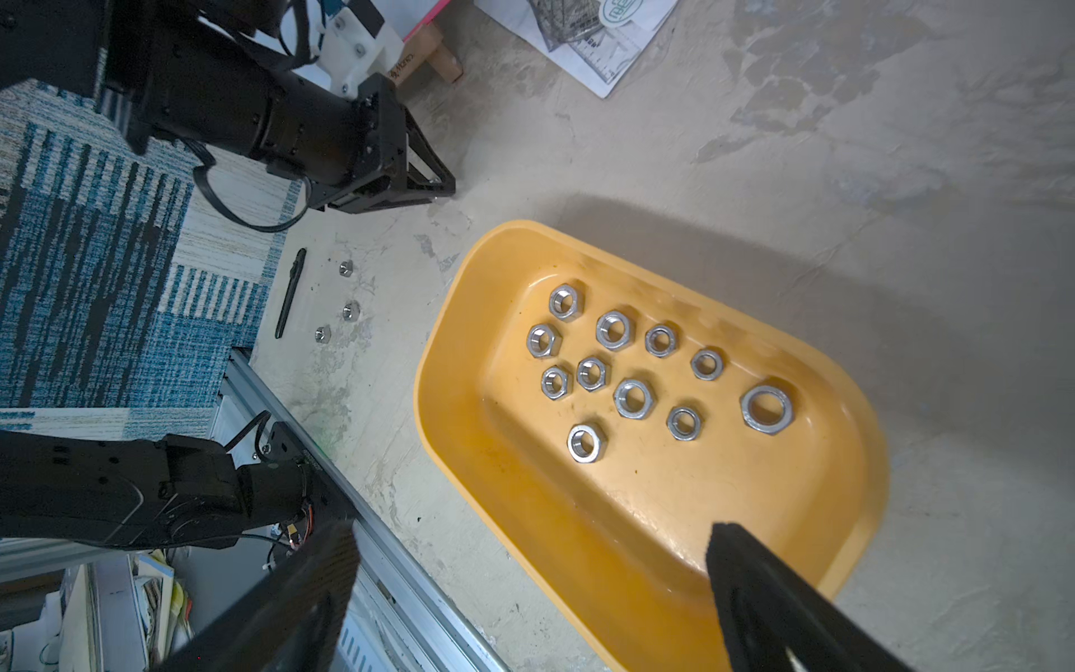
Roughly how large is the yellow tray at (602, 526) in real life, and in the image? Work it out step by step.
Real span ~ 25.2 cm
Opposite edges: (418, 370), (851, 571)
Apparent span = sqrt((851 - 418)**2 + (571 - 370)**2) = 477 px
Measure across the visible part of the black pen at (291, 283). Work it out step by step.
Real span ~ 12.9 cm
Opposite edges: (275, 338), (303, 248)
Apparent span = sqrt((303 - 275)**2 + (338 - 248)**2) = 94 px
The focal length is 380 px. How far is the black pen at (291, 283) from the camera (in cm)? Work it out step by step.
Distance = focal length * real span / apparent span = 380 * 12.9 / 94 = 52.1 cm
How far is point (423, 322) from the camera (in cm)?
38.4
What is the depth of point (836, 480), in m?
0.175
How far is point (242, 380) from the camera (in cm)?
59.7
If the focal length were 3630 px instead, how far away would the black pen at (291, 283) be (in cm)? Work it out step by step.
Distance = focal length * real span / apparent span = 3630 * 12.9 / 94 = 498.2 cm
